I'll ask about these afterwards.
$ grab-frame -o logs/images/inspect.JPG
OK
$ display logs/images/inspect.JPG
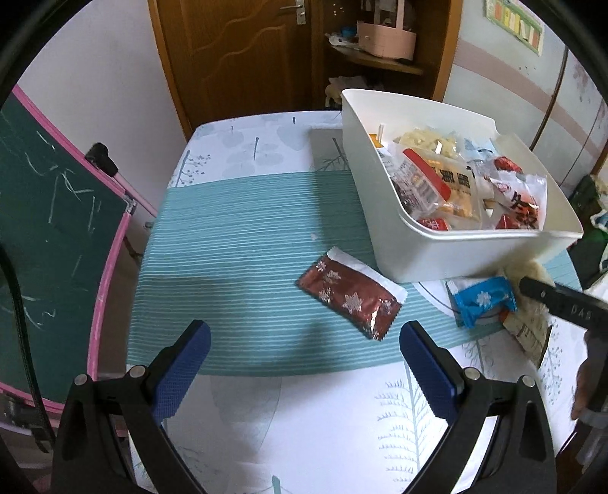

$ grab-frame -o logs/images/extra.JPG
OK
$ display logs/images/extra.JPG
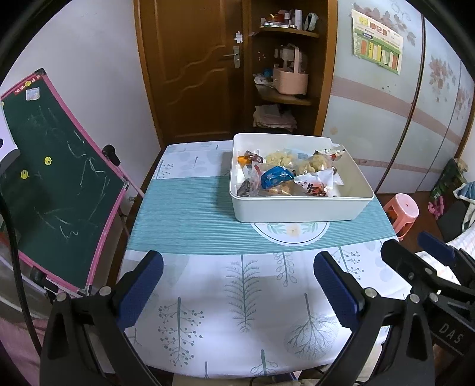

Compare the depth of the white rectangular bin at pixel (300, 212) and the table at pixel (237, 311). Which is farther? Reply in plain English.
The white rectangular bin is further.

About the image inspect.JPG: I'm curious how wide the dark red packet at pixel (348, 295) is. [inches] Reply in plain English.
Probably around 1.9 in.

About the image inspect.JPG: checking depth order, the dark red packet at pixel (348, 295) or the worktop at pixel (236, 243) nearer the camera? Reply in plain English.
Pretty sure it's the dark red packet.

